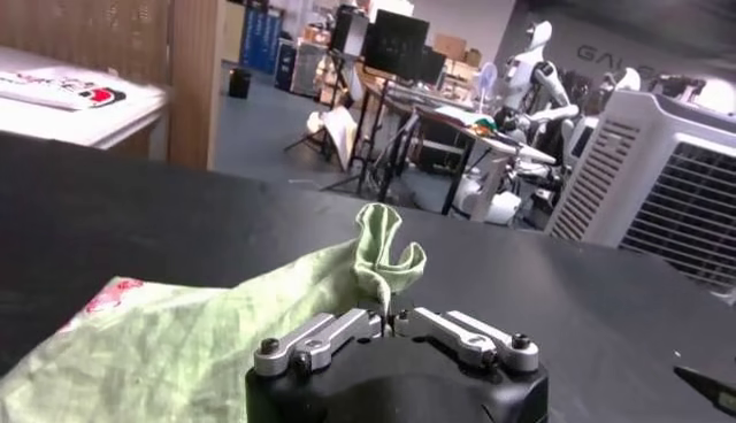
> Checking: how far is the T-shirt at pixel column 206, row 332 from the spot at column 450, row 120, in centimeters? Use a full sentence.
From the T-shirt at pixel column 206, row 332 to the spot at column 450, row 120 it is 186.7 cm.
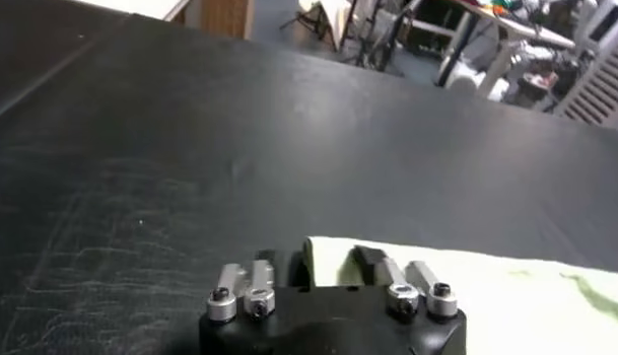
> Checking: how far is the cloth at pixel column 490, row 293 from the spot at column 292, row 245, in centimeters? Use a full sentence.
From the cloth at pixel column 490, row 293 to the spot at column 292, row 245 it is 14.5 cm.
